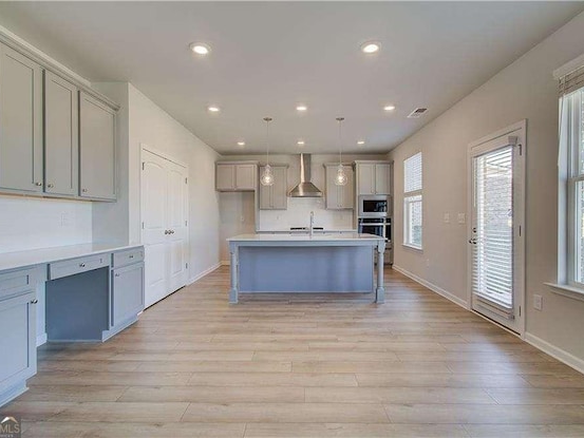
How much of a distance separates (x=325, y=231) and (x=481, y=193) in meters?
3.87

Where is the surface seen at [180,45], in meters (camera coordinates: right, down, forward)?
(-0.97, -1.50, 2.68)

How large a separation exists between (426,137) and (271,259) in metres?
3.20

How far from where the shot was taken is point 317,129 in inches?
208

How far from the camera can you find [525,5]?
2.17 meters

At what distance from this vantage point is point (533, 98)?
2.73 m

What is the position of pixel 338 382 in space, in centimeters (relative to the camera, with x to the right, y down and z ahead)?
(33, 115, 216)

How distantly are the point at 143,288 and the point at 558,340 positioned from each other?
3.93 m

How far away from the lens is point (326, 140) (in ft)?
20.0

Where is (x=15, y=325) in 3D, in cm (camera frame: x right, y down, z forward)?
(-175, 68, 196)

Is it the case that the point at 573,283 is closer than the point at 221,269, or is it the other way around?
the point at 573,283

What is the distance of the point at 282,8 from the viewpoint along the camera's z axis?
2200 mm

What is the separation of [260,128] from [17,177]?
3476 mm

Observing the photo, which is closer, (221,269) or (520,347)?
(520,347)

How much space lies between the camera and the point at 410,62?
2.96m

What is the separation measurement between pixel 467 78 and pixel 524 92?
66 centimetres

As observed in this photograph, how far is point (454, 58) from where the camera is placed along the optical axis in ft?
9.52

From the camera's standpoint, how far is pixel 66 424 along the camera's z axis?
174 cm

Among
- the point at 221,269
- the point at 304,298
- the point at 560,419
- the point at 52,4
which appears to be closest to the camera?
the point at 560,419

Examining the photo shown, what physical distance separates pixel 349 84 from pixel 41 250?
11.2 feet

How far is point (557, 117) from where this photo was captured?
2.47 metres

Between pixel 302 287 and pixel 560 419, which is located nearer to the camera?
pixel 560 419

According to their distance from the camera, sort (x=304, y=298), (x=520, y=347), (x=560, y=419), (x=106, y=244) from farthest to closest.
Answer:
(x=304, y=298) → (x=106, y=244) → (x=520, y=347) → (x=560, y=419)
